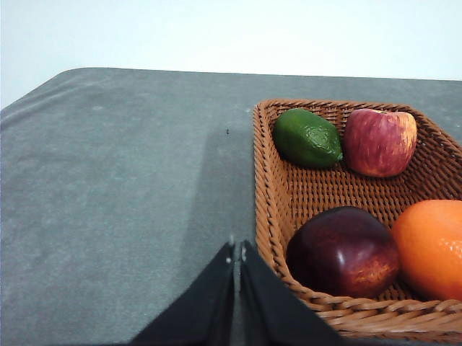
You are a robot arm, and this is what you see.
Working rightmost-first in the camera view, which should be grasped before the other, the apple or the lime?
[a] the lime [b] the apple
b
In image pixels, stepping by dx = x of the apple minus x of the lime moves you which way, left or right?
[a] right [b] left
a
